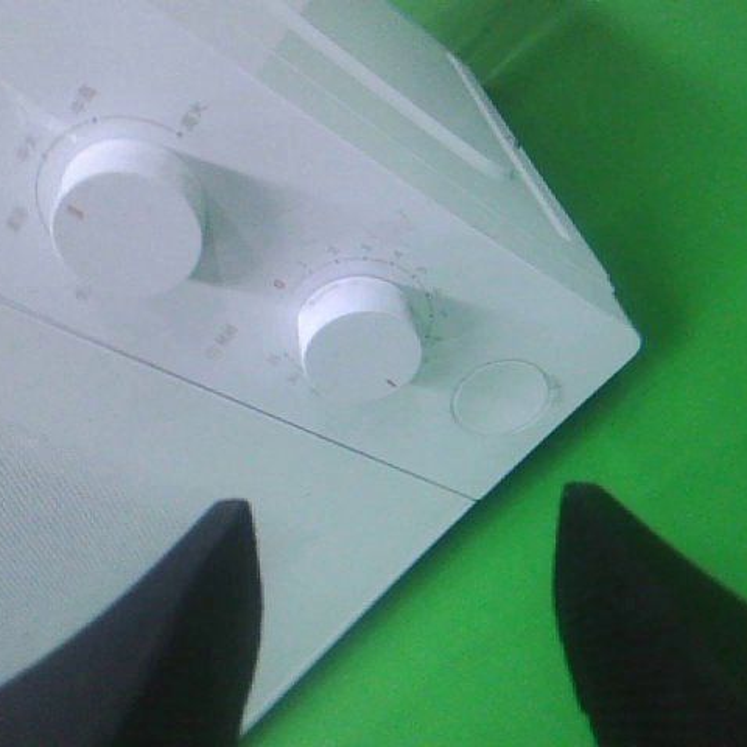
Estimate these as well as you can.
pointing at the white knob near (126,226): required horizontal and vertical move
(1) 0.064 meters right / 0.030 meters up
(2) 0.064 meters right / 0.030 meters down
(3) 0.064 meters left / 0.030 meters up
(4) 0.064 meters left / 0.030 meters down
3
What's the straight-line gap from fingertip to the round button near (503,396)?
(1) 0.075 meters
(2) 0.150 meters
(3) 0.037 meters
2
camera to the white knob near (126,226) distance pls
(1) 0.304 meters
(2) 0.196 meters
2
